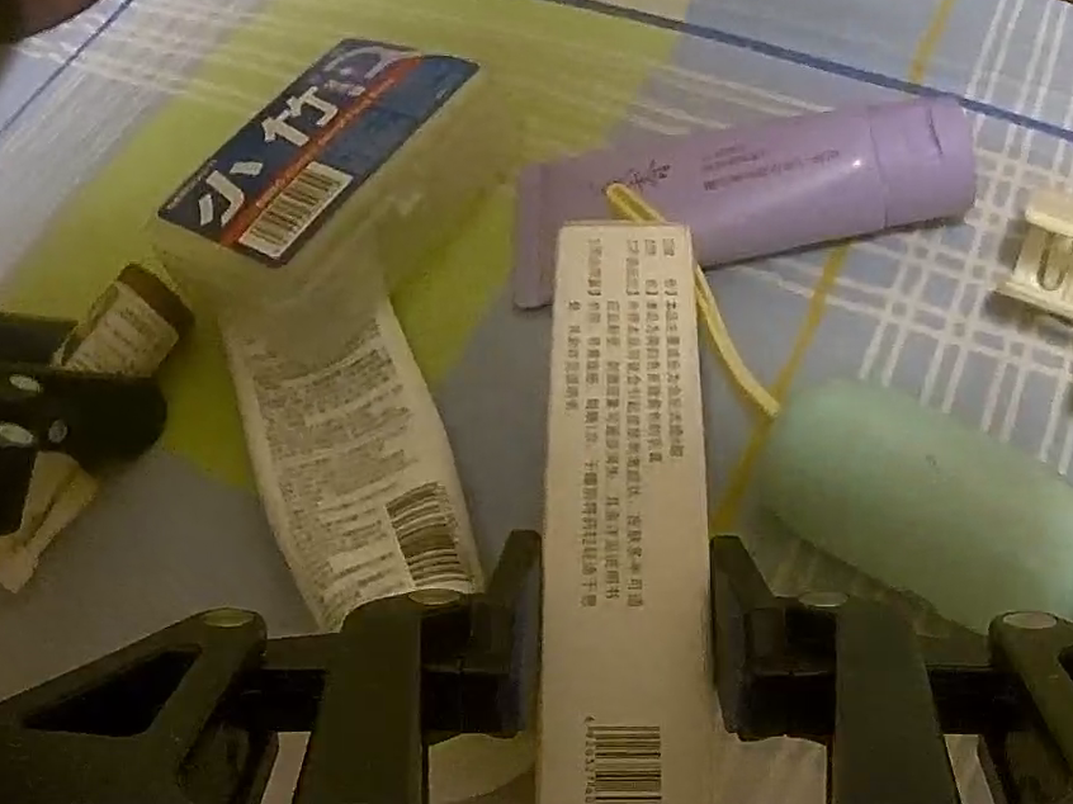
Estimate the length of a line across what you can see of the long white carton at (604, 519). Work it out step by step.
True size ≈ 2.3 cm
Edges: (543, 518), (708, 523)
Size in pixels = √((708 - 543)² + (523 - 518)²) = 165 px
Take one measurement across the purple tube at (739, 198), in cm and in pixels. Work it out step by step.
True size ≈ 3.2 cm
Edges: (725, 129), (752, 260)
Size in pixels = √((752 - 725)² + (260 - 129)²) = 134 px
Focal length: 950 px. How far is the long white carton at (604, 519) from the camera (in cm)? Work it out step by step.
Depth = focal length × true size / size in pixels = 950 × 2.3 / 165 = 13.2 cm
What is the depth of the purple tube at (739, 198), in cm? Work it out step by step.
Depth = focal length × true size / size in pixels = 950 × 3.2 / 134 = 22.7 cm
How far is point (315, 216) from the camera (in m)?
0.199
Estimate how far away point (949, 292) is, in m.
0.215
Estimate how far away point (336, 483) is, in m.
0.189
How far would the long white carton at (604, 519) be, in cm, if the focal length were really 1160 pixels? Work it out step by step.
Depth = focal length × true size / size in pixels = 1160 × 2.3 / 165 = 16.2 cm
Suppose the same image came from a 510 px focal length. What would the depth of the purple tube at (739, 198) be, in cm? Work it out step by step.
Depth = focal length × true size / size in pixels = 510 × 3.2 / 134 = 12.2 cm
